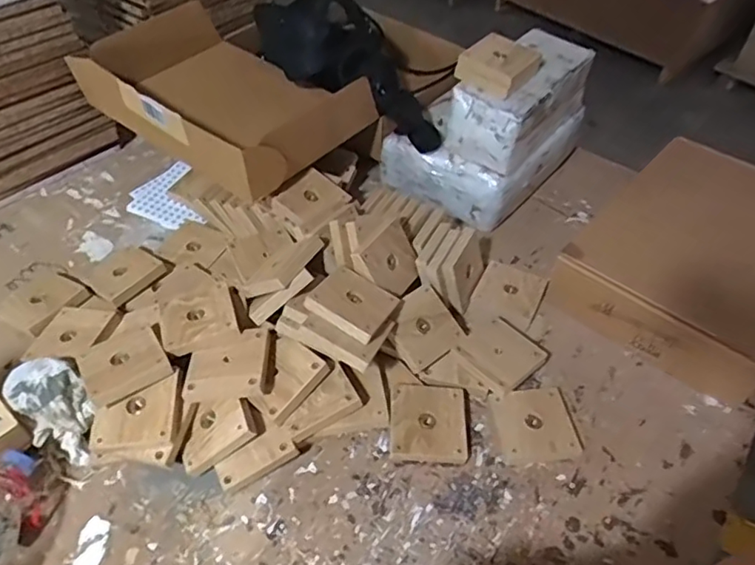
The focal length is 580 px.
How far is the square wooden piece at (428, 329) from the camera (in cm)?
69.2
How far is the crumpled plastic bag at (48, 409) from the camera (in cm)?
60.1
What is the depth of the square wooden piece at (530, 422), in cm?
63.9
